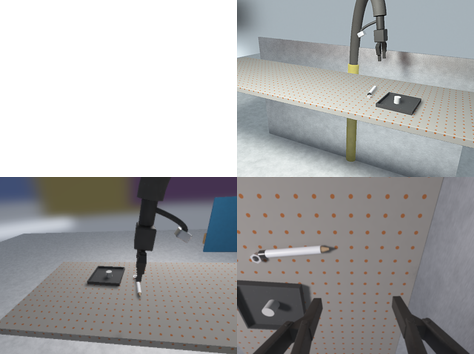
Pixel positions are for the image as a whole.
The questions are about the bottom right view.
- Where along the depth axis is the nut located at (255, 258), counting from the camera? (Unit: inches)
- The z-distance from the camera to the nut located at (255, 258) is 11.4 inches.
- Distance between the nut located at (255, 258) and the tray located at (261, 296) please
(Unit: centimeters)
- Taking depth into account, the nut located at (255, 258) and the tray located at (261, 296) are 11.2 centimeters apart.
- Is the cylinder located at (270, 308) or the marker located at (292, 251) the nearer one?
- Of the two, the cylinder located at (270, 308) and the marker located at (292, 251), the one nearest the camera is the marker.
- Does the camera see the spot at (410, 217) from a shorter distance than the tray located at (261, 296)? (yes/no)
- Yes
